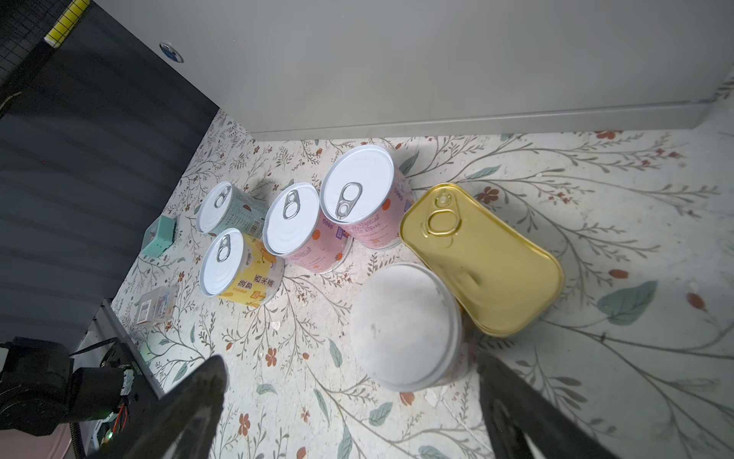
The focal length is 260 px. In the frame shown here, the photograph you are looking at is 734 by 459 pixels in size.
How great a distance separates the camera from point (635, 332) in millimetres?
147

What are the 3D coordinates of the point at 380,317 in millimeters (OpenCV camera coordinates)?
(16, 52, 152)

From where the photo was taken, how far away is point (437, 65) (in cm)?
20.2

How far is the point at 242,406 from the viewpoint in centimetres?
27.4

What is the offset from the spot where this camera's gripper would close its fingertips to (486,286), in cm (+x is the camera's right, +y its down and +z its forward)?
(8.0, -1.5, 5.8)

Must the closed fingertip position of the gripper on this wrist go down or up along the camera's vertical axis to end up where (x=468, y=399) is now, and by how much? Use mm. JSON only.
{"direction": "down", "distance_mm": 62}

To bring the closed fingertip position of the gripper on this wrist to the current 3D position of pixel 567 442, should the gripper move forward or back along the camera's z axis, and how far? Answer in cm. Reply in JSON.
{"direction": "back", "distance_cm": 3.8}

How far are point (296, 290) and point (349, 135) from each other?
7.80 inches

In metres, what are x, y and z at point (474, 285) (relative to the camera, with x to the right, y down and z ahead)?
(0.073, 0.035, 0.156)

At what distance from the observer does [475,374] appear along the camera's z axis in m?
0.178

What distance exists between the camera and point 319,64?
0.252 meters

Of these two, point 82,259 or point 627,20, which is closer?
point 627,20

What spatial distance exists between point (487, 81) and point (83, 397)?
1.903ft

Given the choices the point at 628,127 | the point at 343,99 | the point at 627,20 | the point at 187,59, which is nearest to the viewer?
the point at 627,20

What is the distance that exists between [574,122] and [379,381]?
22.6cm

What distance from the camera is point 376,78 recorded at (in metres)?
0.239

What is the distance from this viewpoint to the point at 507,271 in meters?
0.150

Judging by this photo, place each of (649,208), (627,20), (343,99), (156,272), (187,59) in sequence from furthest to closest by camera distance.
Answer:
1. (156,272)
2. (187,59)
3. (343,99)
4. (649,208)
5. (627,20)

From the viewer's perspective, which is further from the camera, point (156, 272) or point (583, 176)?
point (156, 272)

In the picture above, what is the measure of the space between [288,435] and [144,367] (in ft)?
1.035

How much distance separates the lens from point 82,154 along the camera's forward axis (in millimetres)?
545

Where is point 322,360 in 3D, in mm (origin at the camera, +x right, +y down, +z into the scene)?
(-29, 122, 244)

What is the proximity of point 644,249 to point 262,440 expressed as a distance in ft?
1.091

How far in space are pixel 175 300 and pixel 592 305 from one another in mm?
528

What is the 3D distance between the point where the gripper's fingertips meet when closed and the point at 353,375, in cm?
14.9

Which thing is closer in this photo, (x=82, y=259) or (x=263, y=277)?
(x=263, y=277)

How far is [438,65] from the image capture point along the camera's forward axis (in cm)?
20.1
